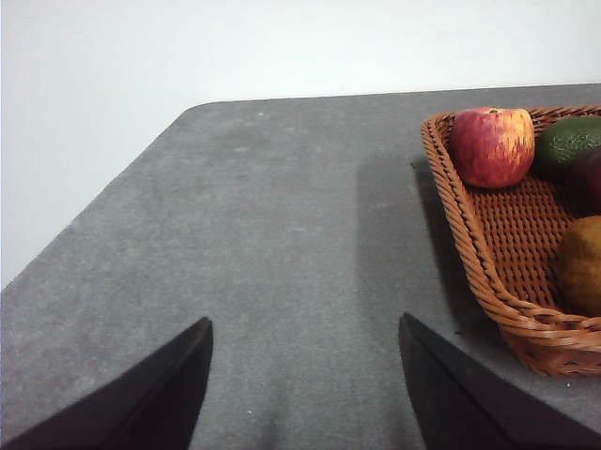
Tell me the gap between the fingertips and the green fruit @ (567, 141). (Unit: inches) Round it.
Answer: 13
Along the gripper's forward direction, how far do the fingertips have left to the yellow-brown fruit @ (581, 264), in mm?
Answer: 118
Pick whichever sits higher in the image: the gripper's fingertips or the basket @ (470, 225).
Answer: the basket @ (470, 225)
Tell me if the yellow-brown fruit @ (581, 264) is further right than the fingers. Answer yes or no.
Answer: yes
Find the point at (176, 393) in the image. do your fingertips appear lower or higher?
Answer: higher
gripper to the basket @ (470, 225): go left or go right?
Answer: right
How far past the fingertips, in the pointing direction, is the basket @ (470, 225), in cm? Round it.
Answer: 14
